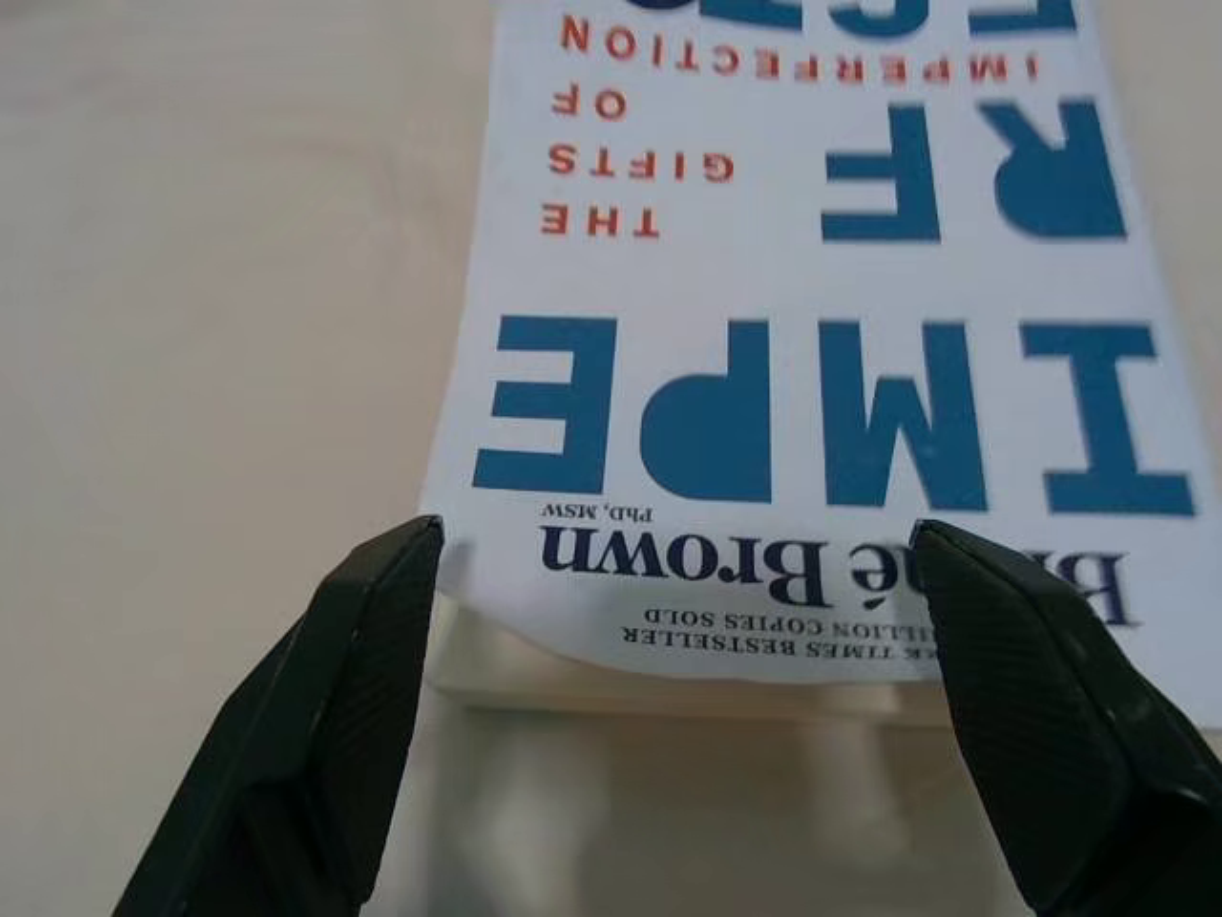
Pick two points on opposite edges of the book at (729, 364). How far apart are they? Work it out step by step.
True span ≈ 13.4 cm
Edge pixels: (455, 364), (1180, 364)
Span in pixels = 1180 - 455 = 725 px
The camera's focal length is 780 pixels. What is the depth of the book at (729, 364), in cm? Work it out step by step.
Distance from the camera = focal length × true span / span in pixels = 780 × 13.4 / 725 = 14.4 cm
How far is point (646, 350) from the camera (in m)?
0.149
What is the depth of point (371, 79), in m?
0.235
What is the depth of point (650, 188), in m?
0.166
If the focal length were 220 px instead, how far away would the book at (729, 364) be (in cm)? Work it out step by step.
Distance from the camera = focal length × true span / span in pixels = 220 × 13.4 / 725 = 4.1 cm
